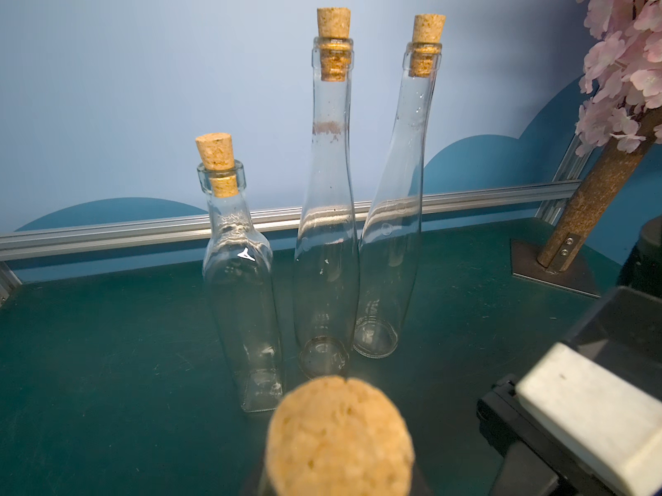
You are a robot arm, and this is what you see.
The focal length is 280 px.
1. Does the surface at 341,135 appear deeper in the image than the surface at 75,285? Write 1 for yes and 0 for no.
0
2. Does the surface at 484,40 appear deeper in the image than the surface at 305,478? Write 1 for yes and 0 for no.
1
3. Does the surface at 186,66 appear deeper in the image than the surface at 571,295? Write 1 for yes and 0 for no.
0
